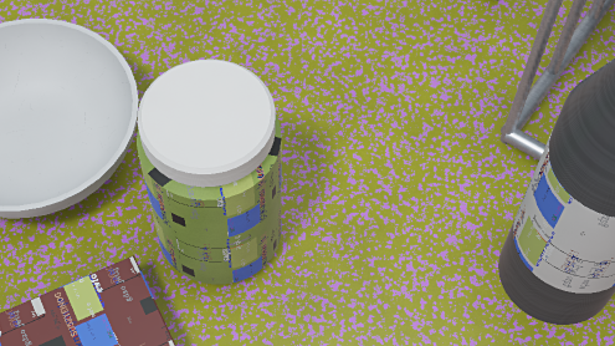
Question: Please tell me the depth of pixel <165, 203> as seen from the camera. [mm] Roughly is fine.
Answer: 460 mm.

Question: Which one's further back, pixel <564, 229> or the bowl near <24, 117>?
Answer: The bowl near <24, 117>.

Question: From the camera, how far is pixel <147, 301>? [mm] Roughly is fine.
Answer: 493 mm.

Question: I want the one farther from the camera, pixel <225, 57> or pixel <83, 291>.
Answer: Pixel <225, 57>.

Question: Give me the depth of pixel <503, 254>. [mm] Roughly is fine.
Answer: 524 mm.

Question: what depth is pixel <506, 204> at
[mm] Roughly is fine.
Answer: 556 mm.

